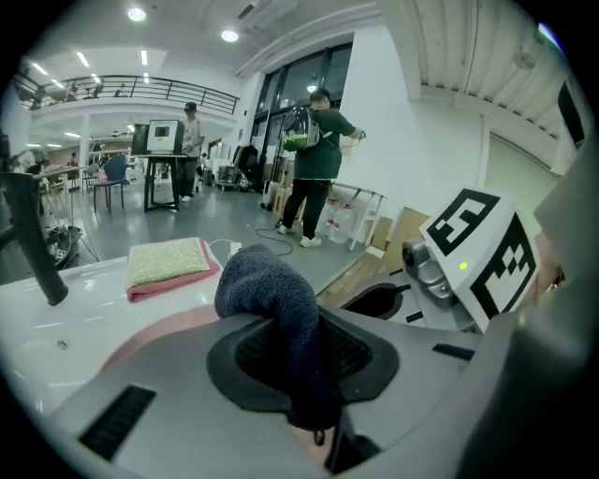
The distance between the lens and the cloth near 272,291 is 0.088 m.
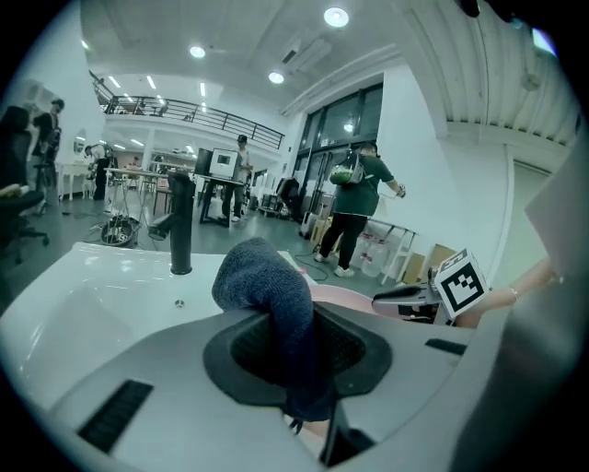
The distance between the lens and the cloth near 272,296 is 0.085 m.
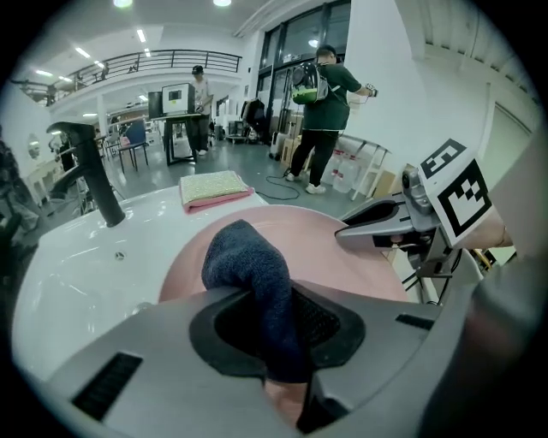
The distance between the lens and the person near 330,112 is 0.960 m.
